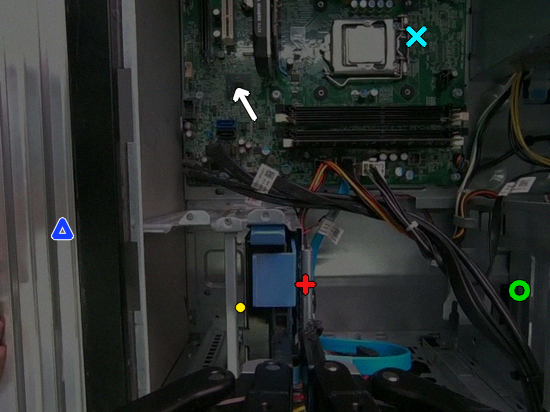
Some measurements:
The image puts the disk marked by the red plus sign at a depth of 17.6 cm.
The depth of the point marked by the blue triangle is 32.6 cm.
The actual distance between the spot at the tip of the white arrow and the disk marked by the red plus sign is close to 19.1 cm.
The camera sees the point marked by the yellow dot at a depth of 17.1 cm.
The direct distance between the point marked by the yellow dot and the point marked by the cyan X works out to 27.2 cm.
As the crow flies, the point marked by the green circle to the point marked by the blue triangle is 42.5 cm.
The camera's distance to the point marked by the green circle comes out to 29.6 cm.
